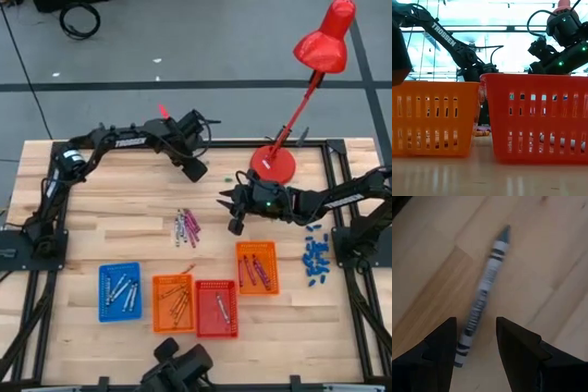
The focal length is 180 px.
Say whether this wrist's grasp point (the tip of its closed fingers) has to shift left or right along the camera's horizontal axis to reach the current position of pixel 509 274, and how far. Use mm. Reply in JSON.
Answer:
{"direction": "right", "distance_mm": 18}

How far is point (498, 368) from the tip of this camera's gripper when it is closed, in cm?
2.9

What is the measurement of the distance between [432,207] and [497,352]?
0.093m

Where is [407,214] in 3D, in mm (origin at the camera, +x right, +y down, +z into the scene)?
(-45, -44, 92)

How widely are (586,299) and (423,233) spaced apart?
111mm

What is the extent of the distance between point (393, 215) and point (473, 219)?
4.4cm

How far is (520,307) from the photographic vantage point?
113 mm

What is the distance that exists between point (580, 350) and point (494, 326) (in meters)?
0.062

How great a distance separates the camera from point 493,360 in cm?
10.9

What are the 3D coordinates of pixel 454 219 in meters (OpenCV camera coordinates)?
(-0.020, -0.043, 0.099)

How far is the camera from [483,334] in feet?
0.349

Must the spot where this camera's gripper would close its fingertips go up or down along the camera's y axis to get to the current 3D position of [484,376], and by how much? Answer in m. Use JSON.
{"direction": "down", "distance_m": 0.030}

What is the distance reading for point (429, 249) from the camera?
0.314 feet

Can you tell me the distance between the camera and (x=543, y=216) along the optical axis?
11.5cm

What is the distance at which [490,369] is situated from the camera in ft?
0.356

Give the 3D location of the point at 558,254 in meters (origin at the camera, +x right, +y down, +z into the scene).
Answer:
(0.043, -0.025, 0.119)

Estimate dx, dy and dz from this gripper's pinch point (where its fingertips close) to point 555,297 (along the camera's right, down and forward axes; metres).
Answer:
(0.047, -0.018, 0.010)

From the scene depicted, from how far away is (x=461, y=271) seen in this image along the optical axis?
101 mm

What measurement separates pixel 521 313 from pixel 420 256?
0.228ft

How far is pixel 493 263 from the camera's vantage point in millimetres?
106

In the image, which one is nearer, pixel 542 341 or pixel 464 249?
pixel 542 341

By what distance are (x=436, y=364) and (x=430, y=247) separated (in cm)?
6.7

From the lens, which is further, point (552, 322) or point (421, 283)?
point (552, 322)

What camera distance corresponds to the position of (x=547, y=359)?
6.2 centimetres

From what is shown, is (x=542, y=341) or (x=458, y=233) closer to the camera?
(x=542, y=341)
